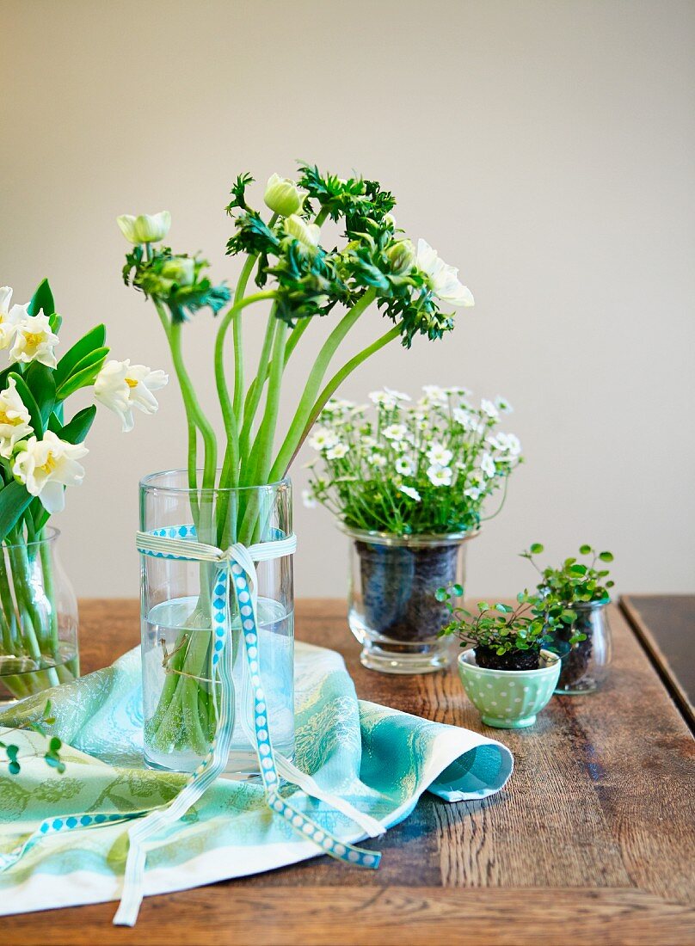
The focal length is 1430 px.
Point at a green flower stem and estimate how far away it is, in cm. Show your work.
Position in the image: (315, 385)
Edges: (272, 482), (372, 289)
Apparent span = sqrt((372 - 272)^2 + (482 - 289)^2) = 217 px
Physical span: about 14.0 cm
Distance from the camera = focal length * physical span / apparent span = 1430 * 14.0 / 217 = 92.3 cm
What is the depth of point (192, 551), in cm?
87.5
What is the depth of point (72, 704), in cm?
99.5
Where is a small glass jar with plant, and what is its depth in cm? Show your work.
Position in the image: (409, 510)
Edges: (390, 672), (424, 388)
Apparent span = sqrt((424 - 390)^2 + (672 - 388)^2) = 286 px
Physical span: about 23.5 cm
Distance from the camera = focal length * physical span / apparent span = 1430 * 23.5 / 286 = 117.5 cm
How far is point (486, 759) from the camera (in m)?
0.927
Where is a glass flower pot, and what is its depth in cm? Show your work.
Position in the image: (193, 629)
Edges: (213, 490), (228, 771)
Apparent span = sqrt((228 - 213)^2 + (771 - 490)^2) = 281 px
Physical span: about 17.8 cm
Distance from the camera = focal length * physical span / apparent span = 1430 * 17.8 / 281 = 90.6 cm
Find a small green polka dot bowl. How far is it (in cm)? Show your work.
Position in the image: (508, 690)
Edges: (464, 688), (552, 691)
Apparent span = sqrt((552 - 464)^2 + (691 - 688)^2) = 88 px
Physical span: about 6.4 cm
Distance from the camera = focal length * physical span / apparent span = 1430 * 6.4 / 88 = 104.0 cm
